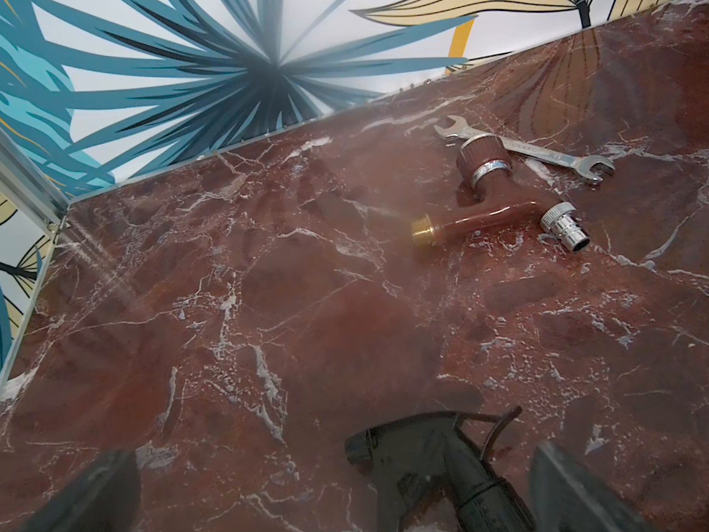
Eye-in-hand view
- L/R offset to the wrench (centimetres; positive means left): -18
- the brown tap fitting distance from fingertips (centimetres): 25
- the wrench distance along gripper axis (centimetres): 27
